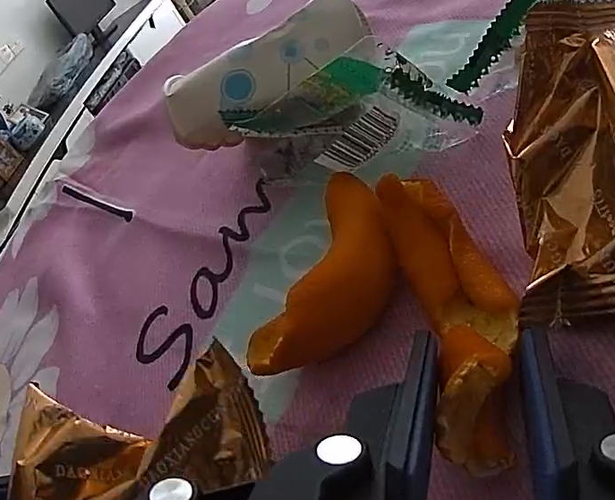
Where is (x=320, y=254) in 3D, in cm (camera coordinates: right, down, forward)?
(0.4, 0.2, 18.1)

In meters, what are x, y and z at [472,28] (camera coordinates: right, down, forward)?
(0.070, -0.099, 0.223)

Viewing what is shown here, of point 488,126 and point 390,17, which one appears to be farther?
point 390,17

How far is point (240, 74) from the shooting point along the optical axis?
0.189 meters

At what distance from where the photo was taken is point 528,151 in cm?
12.2

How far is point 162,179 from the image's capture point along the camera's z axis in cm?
28.2

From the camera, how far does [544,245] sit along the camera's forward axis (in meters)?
0.110

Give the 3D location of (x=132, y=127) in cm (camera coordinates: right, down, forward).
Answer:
(-11.9, -7.6, 34.6)

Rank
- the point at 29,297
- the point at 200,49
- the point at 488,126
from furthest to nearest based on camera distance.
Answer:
1. the point at 200,49
2. the point at 29,297
3. the point at 488,126

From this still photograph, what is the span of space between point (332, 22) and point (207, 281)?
106mm

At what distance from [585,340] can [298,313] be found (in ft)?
0.238

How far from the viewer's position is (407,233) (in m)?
0.150

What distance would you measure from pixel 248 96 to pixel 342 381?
0.102m

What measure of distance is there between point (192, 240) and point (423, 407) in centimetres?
15.8

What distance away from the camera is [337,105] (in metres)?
0.182

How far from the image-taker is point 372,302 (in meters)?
0.148

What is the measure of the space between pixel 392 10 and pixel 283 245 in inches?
6.12

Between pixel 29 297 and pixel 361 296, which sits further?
pixel 29 297

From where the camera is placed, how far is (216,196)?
0.242m

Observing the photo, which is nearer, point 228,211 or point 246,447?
point 246,447

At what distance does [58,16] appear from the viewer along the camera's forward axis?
2.395 meters

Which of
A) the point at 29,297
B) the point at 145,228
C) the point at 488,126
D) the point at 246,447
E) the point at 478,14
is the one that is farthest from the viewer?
the point at 29,297

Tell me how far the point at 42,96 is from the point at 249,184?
7.874 ft
